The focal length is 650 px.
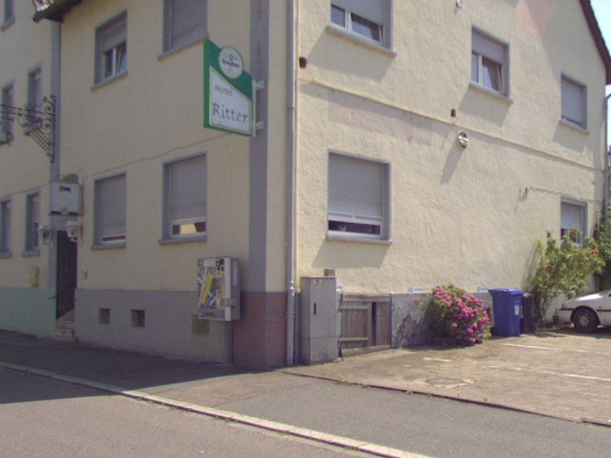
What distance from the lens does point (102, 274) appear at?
1545 centimetres

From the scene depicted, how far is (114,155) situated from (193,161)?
3.11 m

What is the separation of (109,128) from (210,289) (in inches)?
235

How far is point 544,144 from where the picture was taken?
54.9ft

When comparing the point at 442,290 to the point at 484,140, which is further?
the point at 484,140

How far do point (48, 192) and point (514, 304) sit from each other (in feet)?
36.2

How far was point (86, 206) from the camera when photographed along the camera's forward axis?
16.2m

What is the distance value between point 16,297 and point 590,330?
15689 millimetres

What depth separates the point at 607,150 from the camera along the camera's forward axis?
62.4ft

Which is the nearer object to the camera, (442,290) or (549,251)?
(442,290)

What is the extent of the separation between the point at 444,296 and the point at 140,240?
21.0 feet

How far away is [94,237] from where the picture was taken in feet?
52.2

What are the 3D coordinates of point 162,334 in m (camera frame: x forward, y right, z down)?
(13.05, -2.74, 2.02)

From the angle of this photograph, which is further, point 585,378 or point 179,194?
point 179,194

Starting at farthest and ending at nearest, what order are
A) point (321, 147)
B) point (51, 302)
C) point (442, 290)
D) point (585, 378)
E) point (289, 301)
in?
point (51, 302), point (442, 290), point (321, 147), point (289, 301), point (585, 378)

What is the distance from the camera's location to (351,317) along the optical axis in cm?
1172

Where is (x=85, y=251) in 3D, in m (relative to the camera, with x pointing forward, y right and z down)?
(16.19, -5.13, 0.55)

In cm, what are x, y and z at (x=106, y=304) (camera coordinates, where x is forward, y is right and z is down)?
(1508, -438, 166)

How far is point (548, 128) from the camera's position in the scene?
55.4 ft

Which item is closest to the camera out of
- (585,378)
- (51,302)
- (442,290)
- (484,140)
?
(585,378)

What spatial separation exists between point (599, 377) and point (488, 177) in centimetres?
699

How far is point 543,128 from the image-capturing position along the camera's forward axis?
661 inches

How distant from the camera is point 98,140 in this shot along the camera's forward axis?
15.9 metres
